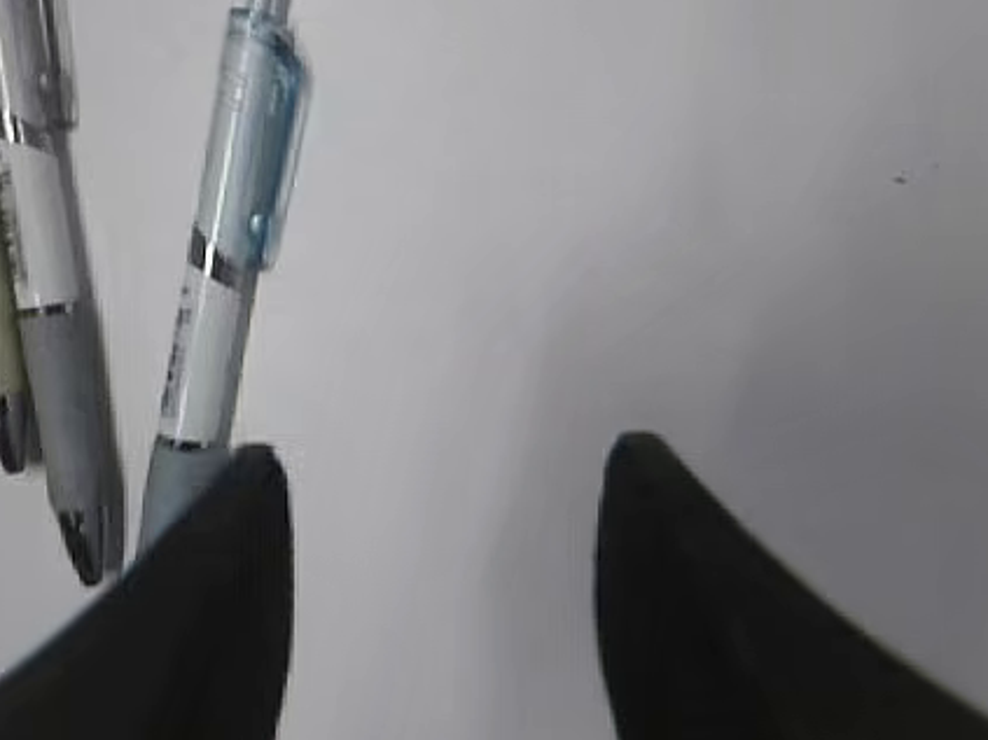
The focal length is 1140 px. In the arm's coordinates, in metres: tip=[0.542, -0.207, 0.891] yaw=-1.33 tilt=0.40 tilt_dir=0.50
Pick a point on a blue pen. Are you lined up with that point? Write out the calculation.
Blue pen: at (241, 220)
Spot straight below the gripper: (491, 407)
Error right in the image ≈ -0.046 m
Error up in the image ≈ 0.035 m
Image right, in the arm's axes = (cos(yaw), sin(yaw)) = (cos(-1.33), sin(-1.33)) = (0.238, -0.971)
Image up, in the arm's axes = (-sin(yaw), cos(yaw)) = (0.971, 0.238)
Move = error right × image right + error up × image up = -0.046 × (0.238, -0.971) + 0.035 × (0.971, 0.238) = (0.023, 0.053) m
Goal = tip + move = (0.542, -0.207) + (0.023, 0.053) = (0.565, -0.154) m
Length of the move = √(0.023² + 0.053²) = 0.058 m
Lined up (within 0.02 m)? 0.058 ≥ 0.02, so no
